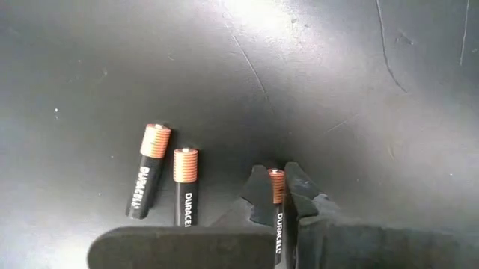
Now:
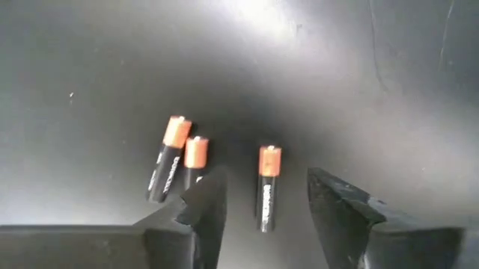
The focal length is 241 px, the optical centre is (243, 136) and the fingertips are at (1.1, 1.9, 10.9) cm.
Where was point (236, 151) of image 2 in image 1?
[229, 162]
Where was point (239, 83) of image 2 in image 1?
[229, 87]
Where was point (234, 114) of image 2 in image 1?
[225, 121]
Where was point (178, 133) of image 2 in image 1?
[156, 142]
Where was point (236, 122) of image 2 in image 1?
[227, 129]
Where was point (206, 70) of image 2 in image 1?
[192, 75]
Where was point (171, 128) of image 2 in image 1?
[147, 137]
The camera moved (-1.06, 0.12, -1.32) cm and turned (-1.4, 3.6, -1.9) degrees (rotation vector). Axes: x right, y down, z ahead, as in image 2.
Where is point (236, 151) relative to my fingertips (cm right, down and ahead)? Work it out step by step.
Same point in image 1: (229, 162)
Lens distortion: small
With the camera's turn undone = (229, 162) rotated by (1.4, -3.6, 1.9) degrees = (213, 155)
Shift in x = 213 - 236 = -23 px
Pixels from centre = 213 - 243 = -30 px
Depth = (focal length * move right - pixels from centre * move ahead) / shift = (241 * (-1.06) - (-30) * (-1.32)) / (-23) = (-255.46 - 39.6) / (-23) = -295.06 / (-23) = 12.8 cm
Right of the camera = (x - centre x) * depth / focal length = (236 - 243) * 12.8 / 241 = -0.4 cm
Down from the camera = (y - centre y) * depth / focal length = (151 - 136) * 12.8 / 241 = 0.8 cm
From the fingertips = (right, down, depth) - fingertips = (-0.4, 0.8, 12.8) - (1.1, 1.9, 10.9) = (-1.5, -1.1, 1.9) cm
Is that point where the fingertips would close? no
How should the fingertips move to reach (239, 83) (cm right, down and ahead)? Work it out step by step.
Same point in image 1: (229, 87)
Lens distortion: small
With the camera's turn undone = (229, 87) rotated by (1.4, -3.6, 1.9) degrees = (215, 80)
Shift in x = 215 - 239 = -24 px
Pixels from centre = 215 - 243 = -28 px
Depth = (focal length * move right - pixels from centre * move ahead) / shift = (241 * (-1.06) - (-28) * (-1.32)) / (-24) = (-255.46 - 36.96) / (-24) = -292.42 / (-24) = 12.2 cm
Right of the camera = (x - centre x) * depth / focal length = (239 - 243) * 12.2 / 241 = -0.2 cm
Down from the camera = (y - centre y) * depth / focal length = (83 - 136) * 12.2 / 241 = -2.7 cm
From the fingertips = (right, down, depth) - fingertips = (-0.2, -2.7, 12.2) - (1.1, 1.9, 10.9) = (-1.3, -4.6, 1.3) cm
Is that point where the fingertips would close? no
